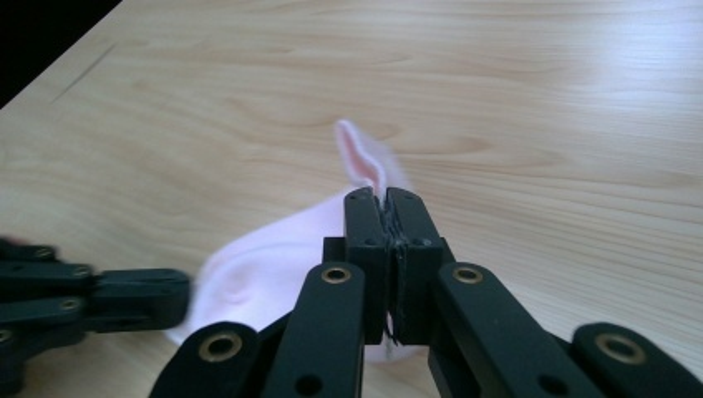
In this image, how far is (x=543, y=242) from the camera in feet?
0.511

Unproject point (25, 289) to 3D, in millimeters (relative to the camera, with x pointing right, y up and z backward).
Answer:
(-136, -38, -150)

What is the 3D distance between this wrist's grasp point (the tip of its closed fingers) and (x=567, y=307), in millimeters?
89

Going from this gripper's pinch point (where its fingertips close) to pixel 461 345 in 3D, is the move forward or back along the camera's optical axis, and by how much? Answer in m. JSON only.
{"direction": "back", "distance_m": 0.049}

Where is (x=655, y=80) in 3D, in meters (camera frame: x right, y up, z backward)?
(0.156, 0.061, -0.183)

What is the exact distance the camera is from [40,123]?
33.2cm

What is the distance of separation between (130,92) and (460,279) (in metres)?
0.349

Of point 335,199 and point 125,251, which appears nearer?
point 335,199

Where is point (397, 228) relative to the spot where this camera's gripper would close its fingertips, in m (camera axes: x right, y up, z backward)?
(0.003, -0.001, 0.022)

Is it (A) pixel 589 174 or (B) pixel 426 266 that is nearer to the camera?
(B) pixel 426 266

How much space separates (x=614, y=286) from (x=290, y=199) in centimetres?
15.6

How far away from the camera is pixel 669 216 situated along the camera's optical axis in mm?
148

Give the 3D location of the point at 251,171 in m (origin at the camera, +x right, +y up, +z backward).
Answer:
(-0.062, 0.017, -0.226)

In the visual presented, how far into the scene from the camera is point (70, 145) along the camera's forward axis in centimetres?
30.0

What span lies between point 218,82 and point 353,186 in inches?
6.53

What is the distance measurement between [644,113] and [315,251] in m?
0.175

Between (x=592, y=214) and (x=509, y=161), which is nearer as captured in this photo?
(x=592, y=214)

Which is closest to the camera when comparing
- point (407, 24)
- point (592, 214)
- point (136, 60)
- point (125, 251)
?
point (592, 214)

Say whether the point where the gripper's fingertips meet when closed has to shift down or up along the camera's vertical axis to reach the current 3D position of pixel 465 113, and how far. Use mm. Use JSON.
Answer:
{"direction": "up", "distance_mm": 55}

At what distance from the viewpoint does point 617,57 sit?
19.8cm

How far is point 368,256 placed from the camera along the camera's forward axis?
0.081 meters

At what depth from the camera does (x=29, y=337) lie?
13.5 cm

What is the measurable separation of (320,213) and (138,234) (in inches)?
4.77

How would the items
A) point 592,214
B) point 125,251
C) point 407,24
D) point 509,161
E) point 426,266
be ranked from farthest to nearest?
point 407,24 > point 125,251 > point 509,161 > point 592,214 > point 426,266

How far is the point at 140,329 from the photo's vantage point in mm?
168

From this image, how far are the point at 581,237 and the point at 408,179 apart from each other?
8.2 centimetres

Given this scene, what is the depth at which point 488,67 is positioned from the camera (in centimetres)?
21.9
